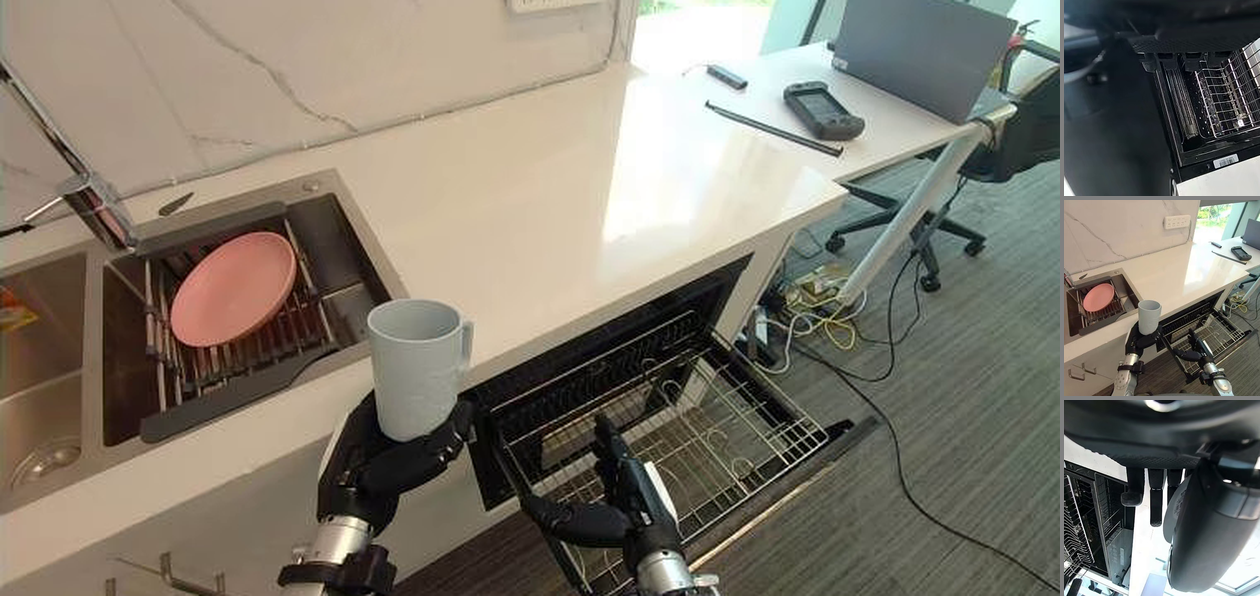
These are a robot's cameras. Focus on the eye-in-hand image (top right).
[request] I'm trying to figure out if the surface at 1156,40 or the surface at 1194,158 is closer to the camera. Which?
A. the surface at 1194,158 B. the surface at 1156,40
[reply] B
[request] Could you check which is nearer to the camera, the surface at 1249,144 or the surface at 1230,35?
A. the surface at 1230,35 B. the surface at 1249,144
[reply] A
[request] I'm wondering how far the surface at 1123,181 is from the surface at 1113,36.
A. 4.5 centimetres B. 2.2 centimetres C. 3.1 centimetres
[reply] A
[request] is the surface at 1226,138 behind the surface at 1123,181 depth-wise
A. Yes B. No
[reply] A
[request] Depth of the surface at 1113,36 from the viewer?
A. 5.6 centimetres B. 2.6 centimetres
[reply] A
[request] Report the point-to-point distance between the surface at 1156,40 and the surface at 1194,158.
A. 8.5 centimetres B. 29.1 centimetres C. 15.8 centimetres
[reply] B
